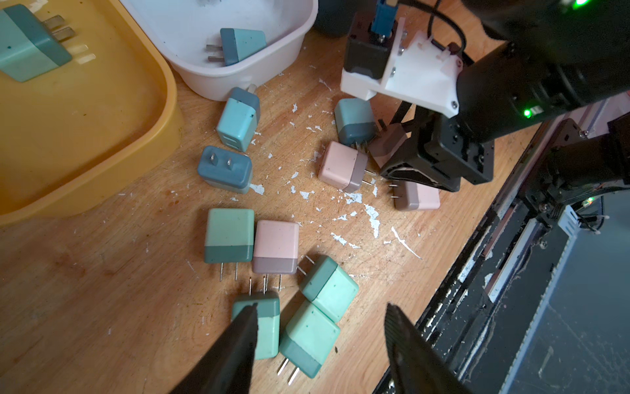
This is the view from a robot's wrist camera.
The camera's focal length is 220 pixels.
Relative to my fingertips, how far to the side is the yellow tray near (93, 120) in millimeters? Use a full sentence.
For the fingers to line up with the yellow tray near (93, 120), the hand should shift 213 mm left.
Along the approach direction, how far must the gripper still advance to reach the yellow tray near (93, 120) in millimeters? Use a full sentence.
The gripper's remaining advance to be level with the yellow tray near (93, 120) is 151 mm.
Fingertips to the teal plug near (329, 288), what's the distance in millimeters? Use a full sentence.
The teal plug near (329, 288) is located 120 mm from the end effector's fingertips.
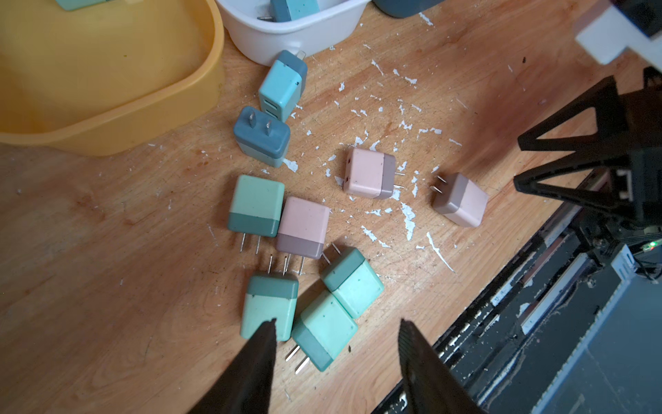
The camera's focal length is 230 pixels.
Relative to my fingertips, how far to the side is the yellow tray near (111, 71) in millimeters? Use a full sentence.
For the fingers to line up with the yellow tray near (111, 71), the hand should shift 196 mm left.
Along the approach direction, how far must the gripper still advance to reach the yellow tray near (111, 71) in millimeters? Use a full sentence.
The gripper's remaining advance to be level with the yellow tray near (111, 71) is 167 mm.
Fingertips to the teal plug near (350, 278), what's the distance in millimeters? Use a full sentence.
The teal plug near (350, 278) is located 110 mm from the end effector's fingertips.
